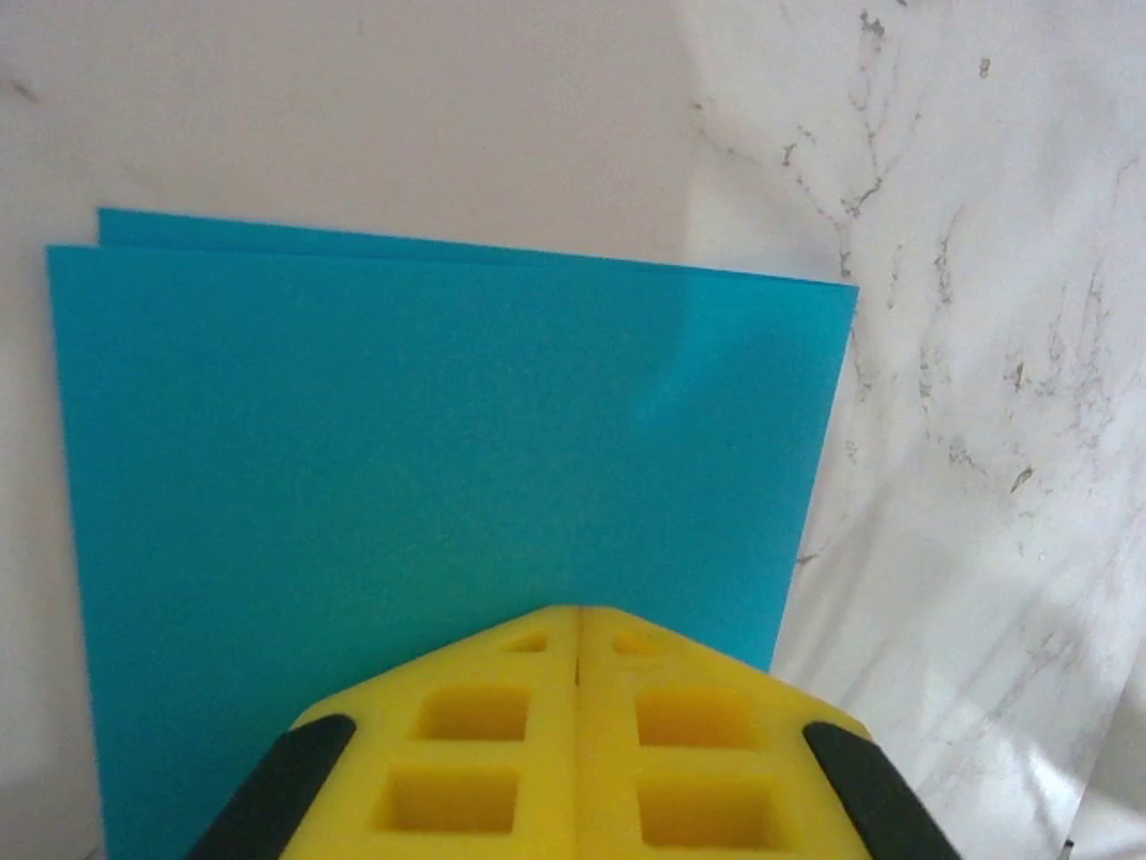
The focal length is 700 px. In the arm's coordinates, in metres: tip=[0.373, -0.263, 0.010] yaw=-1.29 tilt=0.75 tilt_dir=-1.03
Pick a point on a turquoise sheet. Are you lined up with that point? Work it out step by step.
Turquoise sheet: at (448, 484)
Where the gripper would land if lowered vertically: (577, 645)
Gap right in the picture ≈ -0.019 m
Gap up in the picture ≈ 0.029 m
Picture right, in the arm's axes = (cos(yaw), sin(yaw)) = (cos(-1.29), sin(-1.29)) = (0.277, -0.961)
Picture up, in the arm's axes = (-sin(yaw), cos(yaw)) = (0.961, 0.277)
Move = gap right * picture right + gap up * picture up = -0.019 * (0.277, -0.961) + 0.029 * (0.961, 0.277) = (0.023, 0.026) m
New position = tip + move = (0.373, -0.263) + (0.023, 0.026) = (0.396, -0.237) m
Length of the move = sqrt(0.023^2 + 0.026^2) = 0.035 m
Lined up (within 0.02 m)? 0.035 >= 0.02, so no
